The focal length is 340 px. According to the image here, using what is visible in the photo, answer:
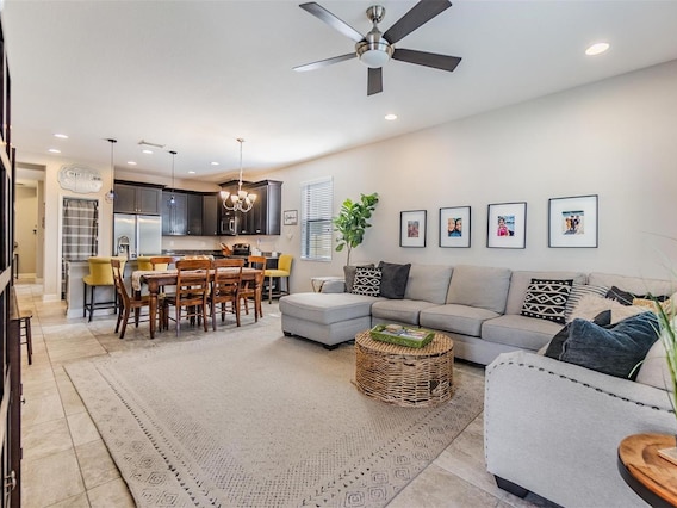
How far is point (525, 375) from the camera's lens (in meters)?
1.52

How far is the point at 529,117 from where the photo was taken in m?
3.75

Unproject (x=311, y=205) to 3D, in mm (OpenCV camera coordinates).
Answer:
(-507, -925, 6570)

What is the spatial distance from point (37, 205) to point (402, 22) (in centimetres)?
1143

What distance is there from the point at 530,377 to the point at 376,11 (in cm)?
242

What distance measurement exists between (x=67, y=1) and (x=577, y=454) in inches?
154

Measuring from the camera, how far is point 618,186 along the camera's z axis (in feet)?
10.4

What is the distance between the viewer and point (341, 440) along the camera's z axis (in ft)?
6.72

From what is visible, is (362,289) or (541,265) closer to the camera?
(541,265)

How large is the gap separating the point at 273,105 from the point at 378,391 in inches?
129

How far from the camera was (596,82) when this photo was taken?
10.8 ft

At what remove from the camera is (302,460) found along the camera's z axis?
1.86 meters

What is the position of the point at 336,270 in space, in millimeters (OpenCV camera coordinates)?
(-26, 284, 6042)

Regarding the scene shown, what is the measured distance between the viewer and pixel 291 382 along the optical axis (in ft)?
9.47

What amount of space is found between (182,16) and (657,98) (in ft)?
13.1

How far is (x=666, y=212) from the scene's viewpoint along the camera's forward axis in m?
2.92

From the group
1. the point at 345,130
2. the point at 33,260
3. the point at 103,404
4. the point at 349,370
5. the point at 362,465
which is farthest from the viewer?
the point at 33,260

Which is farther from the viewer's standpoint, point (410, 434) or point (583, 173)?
point (583, 173)

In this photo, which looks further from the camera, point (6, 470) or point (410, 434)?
point (410, 434)

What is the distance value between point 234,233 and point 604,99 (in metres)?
7.17

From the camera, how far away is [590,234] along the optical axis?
3334 millimetres

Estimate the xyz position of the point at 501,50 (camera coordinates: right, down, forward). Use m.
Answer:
(1.34, -1.67, 2.78)

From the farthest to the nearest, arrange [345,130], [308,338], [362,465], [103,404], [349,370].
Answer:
[345,130] > [308,338] > [349,370] > [103,404] > [362,465]
